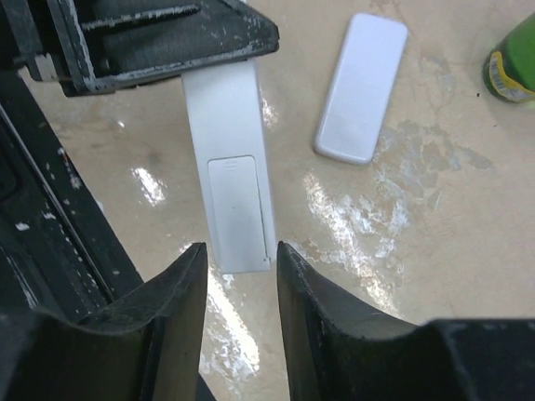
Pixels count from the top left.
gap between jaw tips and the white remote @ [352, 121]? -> 22.3cm.
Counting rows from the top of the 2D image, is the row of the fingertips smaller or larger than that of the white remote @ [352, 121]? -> Larger.
